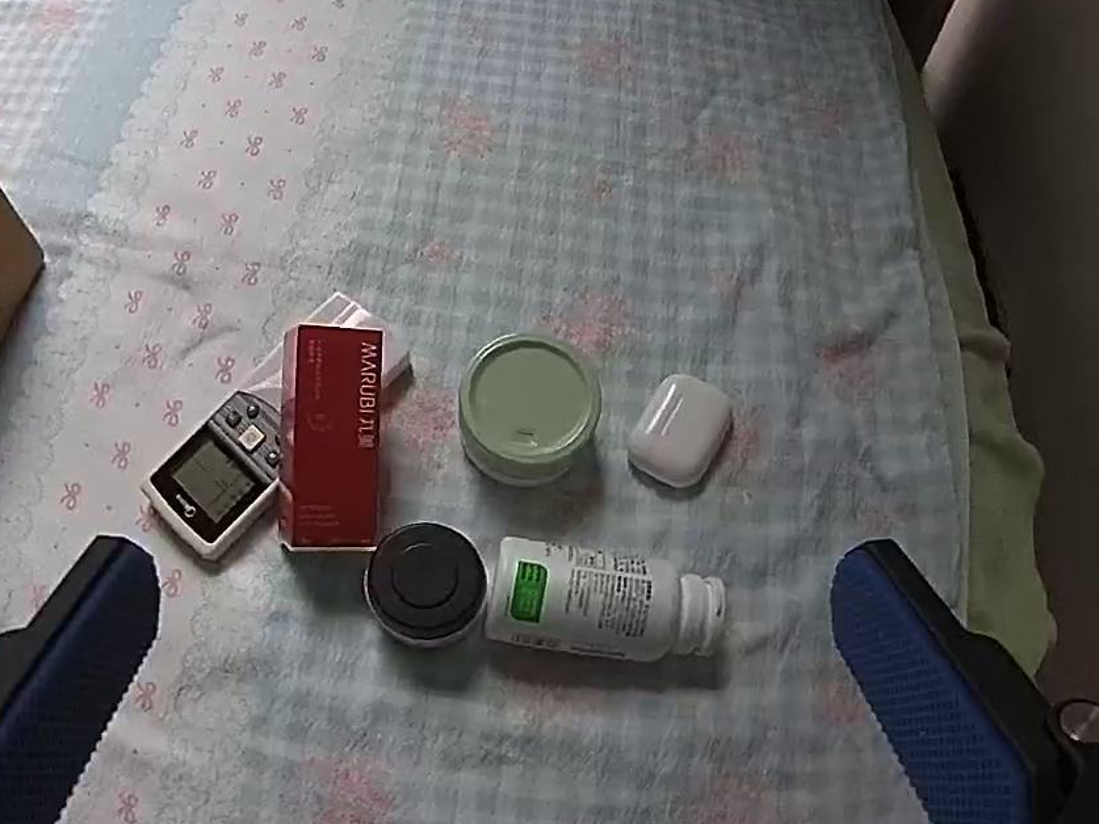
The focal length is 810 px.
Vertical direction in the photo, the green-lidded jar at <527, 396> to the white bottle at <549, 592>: down.
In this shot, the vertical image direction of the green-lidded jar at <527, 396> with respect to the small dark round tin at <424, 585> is up.
